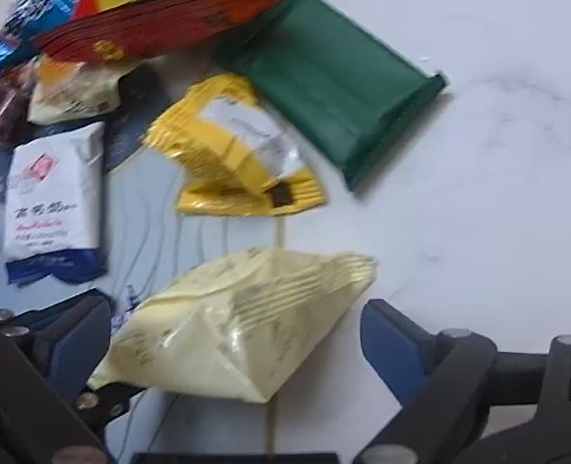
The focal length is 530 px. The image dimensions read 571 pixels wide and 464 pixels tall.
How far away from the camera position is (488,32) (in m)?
0.183

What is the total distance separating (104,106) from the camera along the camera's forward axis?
0.226 m

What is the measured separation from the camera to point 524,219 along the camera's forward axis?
167 millimetres

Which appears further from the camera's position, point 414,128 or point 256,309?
point 414,128

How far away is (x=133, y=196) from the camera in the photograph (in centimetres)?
23.0

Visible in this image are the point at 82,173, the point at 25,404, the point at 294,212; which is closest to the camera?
the point at 25,404

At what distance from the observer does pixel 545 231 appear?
0.164 m

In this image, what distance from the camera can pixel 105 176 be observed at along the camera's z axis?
239 mm

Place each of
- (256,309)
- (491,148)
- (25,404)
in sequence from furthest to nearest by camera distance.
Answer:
(491,148), (256,309), (25,404)

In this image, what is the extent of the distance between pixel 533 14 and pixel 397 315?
0.445 feet

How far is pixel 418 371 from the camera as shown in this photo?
0.337 ft

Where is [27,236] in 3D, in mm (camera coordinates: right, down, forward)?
(-121, 4, 228)

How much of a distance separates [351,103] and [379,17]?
4.7cm

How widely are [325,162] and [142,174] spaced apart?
86 millimetres

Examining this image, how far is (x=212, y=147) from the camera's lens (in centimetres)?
17.3

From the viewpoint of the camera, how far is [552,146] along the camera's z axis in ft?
0.549

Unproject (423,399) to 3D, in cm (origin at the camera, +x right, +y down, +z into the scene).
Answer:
(2.1, 2.6, 7.6)

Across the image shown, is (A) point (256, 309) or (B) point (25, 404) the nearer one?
(B) point (25, 404)

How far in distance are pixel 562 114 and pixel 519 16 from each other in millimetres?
44

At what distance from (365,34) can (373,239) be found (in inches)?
3.10

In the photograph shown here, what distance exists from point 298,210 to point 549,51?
0.115 m

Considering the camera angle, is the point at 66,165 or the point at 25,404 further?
the point at 66,165

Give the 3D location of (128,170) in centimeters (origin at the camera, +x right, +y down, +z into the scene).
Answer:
(-7.2, -2.8, 23.3)
